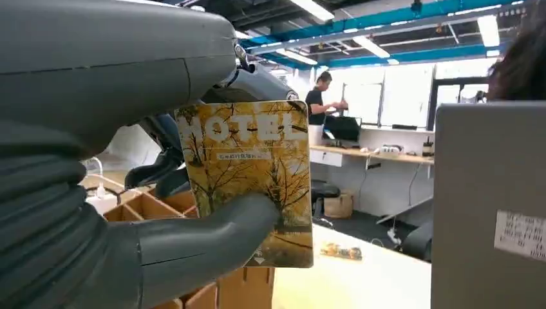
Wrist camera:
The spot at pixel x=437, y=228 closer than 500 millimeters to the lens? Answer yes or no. Yes.
